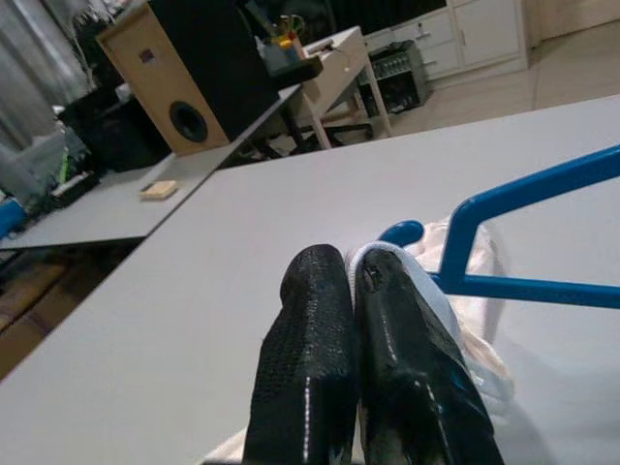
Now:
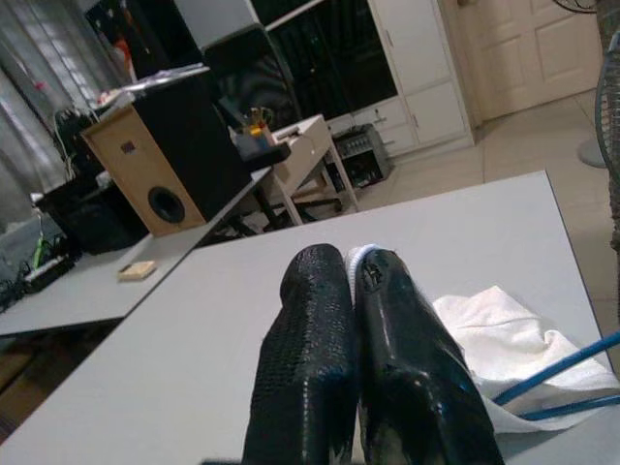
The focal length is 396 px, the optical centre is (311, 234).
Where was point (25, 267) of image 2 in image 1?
[53, 182]
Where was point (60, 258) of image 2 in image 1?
[85, 174]
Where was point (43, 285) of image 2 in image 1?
[70, 200]
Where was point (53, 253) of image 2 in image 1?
[79, 169]
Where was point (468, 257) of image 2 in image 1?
hidden
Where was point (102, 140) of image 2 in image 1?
[118, 47]
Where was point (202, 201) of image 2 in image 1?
[226, 119]
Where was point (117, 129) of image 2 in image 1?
[134, 34]
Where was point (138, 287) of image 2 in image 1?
[159, 207]
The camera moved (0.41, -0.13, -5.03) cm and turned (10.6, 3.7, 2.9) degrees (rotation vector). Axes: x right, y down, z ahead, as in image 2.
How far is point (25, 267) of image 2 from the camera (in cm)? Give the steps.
Same point in image 1: (53, 182)
Lens distortion: small
Corrected for the turn = (53, 182) rotated by (-10.6, -3.7, -2.9) degrees = (16, 269)
Disparity in x = 16 - 25 = -9 px, too small to triangulate
Estimated depth ~ 127.4 cm
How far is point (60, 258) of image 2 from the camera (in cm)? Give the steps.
Same point in image 1: (85, 174)
Lens distortion: small
Corrected for the turn = (85, 174) rotated by (-10.6, -3.7, -2.9) degrees = (51, 259)
Disparity in x = 51 - 60 = -9 px, too small to triangulate
Estimated depth ~ 124.3 cm
